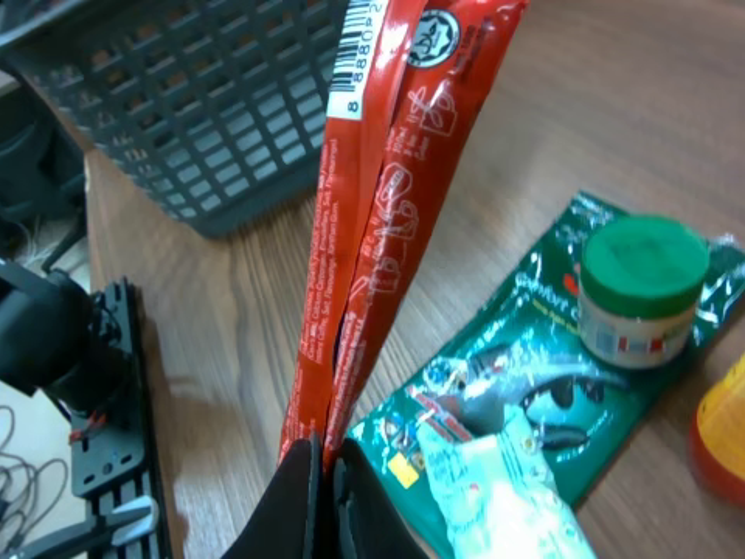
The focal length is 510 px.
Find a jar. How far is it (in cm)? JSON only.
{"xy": [644, 258], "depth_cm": 29.6}
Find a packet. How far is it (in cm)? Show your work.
Position in the image: (516, 362)
Endpoints: (492, 297), (629, 429)
Apparent size = sqrt((629 - 492)^2 + (429 - 297)^2) = 190 px
Physical size: about 13.1 cm
Distance = focal length * physical size / apparent size = 510 * 13.1 / 190 = 35.2 cm
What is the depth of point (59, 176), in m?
2.070
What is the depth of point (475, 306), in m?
0.421
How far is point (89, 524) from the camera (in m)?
0.370
